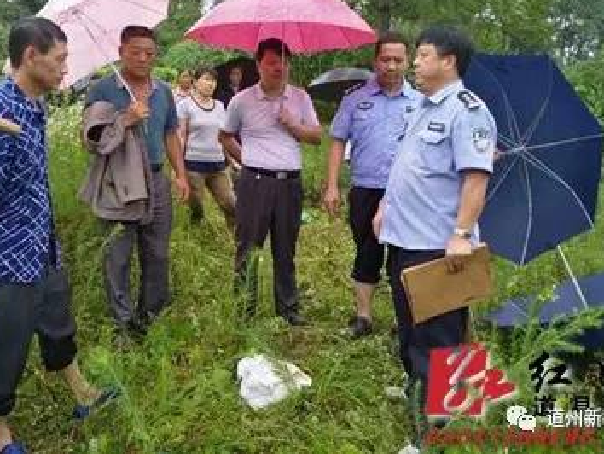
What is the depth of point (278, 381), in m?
2.99
